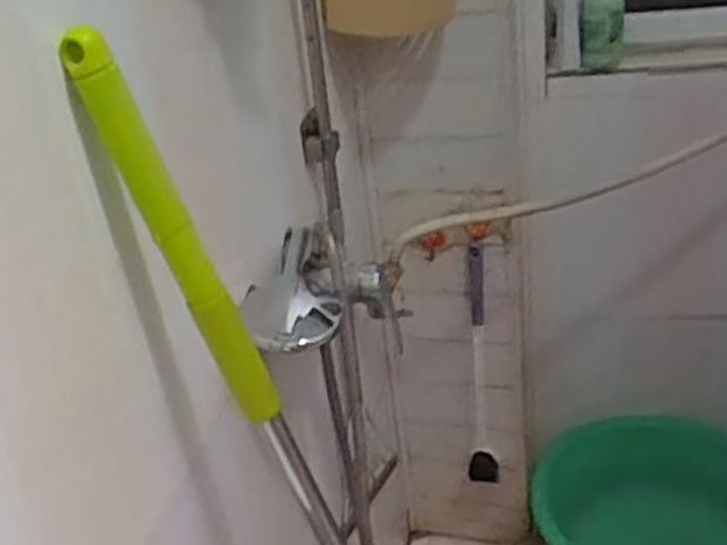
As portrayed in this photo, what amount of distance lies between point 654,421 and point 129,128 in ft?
4.987

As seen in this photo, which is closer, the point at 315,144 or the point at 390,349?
the point at 315,144

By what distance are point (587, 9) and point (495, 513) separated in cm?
93.7

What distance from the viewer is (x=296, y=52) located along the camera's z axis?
43.56 inches

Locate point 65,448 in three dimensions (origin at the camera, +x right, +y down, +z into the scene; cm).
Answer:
(-21.7, 12.8, 64.0)

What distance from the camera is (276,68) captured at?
1.056 metres

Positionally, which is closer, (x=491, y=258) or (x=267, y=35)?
(x=267, y=35)

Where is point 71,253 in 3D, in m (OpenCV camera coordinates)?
(-0.202, -0.013, 0.608)

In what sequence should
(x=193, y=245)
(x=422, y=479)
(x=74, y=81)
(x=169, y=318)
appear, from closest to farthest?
(x=74, y=81)
(x=193, y=245)
(x=169, y=318)
(x=422, y=479)

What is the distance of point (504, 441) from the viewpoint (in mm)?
1671

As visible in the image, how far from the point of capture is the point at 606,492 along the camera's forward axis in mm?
1654

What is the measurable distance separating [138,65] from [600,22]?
2.765 ft

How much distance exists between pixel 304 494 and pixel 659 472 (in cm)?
113.4

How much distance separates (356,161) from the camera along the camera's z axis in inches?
57.15

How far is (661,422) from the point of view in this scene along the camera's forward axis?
1852 millimetres

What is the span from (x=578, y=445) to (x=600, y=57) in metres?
0.766

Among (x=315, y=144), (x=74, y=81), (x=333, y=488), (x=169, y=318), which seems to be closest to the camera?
(x=74, y=81)

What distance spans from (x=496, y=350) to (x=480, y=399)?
98mm

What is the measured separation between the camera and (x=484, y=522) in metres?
1.753

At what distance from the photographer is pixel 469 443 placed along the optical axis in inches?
65.55

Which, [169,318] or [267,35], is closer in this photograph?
[169,318]

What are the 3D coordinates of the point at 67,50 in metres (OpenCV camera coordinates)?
(-0.199, -0.150, 0.592)

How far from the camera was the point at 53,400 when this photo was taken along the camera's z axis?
623 mm
